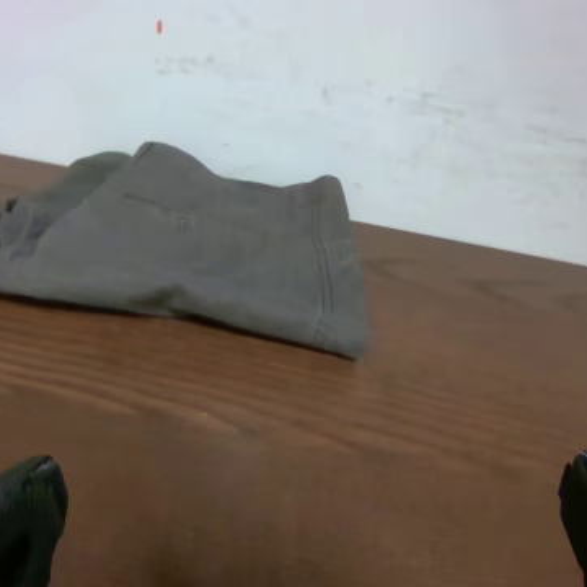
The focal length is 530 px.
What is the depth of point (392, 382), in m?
0.38
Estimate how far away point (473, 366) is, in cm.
41.5
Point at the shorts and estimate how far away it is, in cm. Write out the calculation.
Position in the image: (189, 245)
Endpoints: (4, 204), (360, 270)
Apparent span = sqrt((360 - 4)^2 + (270 - 204)^2) = 362 px
Physical span ≈ 30.0 cm
Distance = focal length * physical span / apparent span = 530 * 30.0 / 362 = 43.9 cm
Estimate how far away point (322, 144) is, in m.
0.55
